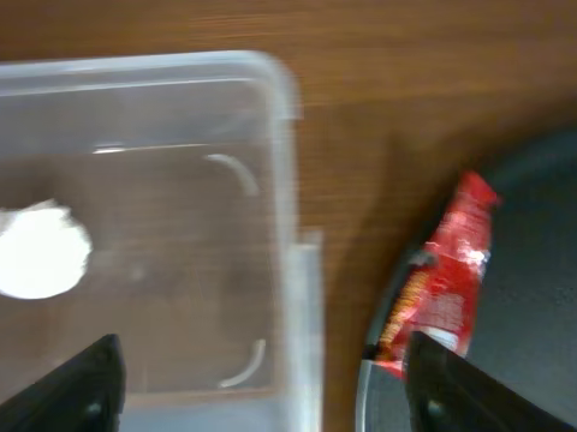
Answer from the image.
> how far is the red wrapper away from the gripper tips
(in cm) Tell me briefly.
Distance from the fingertips to the red wrapper: 15.8 cm.
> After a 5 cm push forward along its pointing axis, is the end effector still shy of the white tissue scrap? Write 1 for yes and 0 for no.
1
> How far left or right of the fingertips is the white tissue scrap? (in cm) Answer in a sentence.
Measured left/right from the fingertips, the white tissue scrap sits 13.7 cm left.
